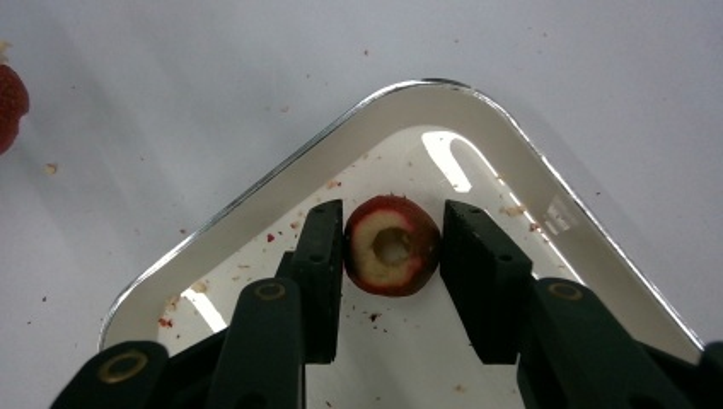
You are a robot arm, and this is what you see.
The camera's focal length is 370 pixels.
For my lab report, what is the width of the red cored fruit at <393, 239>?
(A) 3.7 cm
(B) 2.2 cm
(B)

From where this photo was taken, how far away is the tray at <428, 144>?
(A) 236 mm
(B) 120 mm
(B)

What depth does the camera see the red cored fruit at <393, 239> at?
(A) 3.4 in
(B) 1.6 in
(A)

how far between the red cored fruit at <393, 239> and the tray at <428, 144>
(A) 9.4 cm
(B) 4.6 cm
(B)

